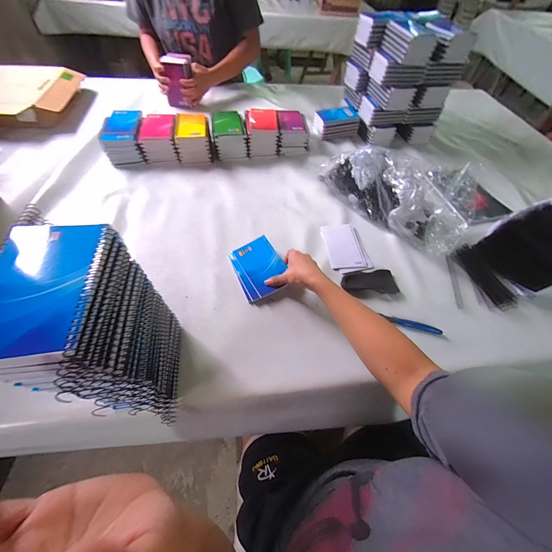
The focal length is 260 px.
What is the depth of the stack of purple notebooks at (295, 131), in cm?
83.9
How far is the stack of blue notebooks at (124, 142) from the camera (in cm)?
74.7
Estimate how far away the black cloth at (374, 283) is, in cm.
55.1
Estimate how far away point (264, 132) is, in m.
0.765
